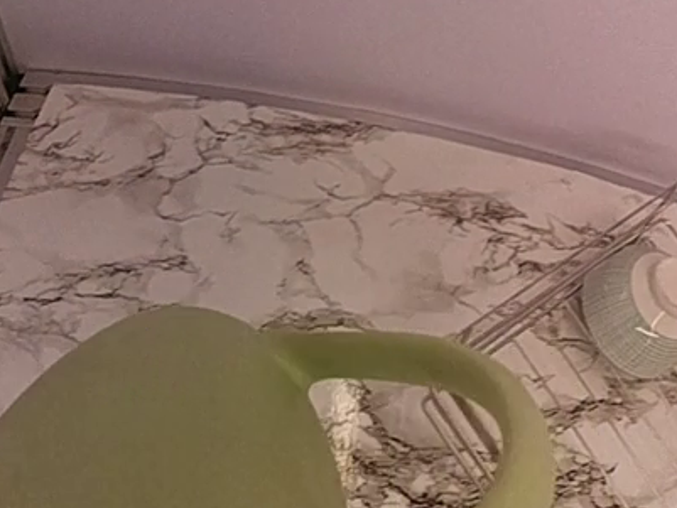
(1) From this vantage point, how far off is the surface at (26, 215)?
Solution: It's roughly 40.0 cm from the lens.
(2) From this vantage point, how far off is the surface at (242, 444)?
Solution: It's roughly 7.8 cm from the lens.
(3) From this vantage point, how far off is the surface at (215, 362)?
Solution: It's roughly 9.2 cm from the lens.
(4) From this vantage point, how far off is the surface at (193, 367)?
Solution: It's roughly 8.9 cm from the lens.
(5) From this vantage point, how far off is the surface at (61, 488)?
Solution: It's roughly 6.1 cm from the lens.
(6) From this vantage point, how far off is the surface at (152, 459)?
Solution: It's roughly 6.9 cm from the lens.
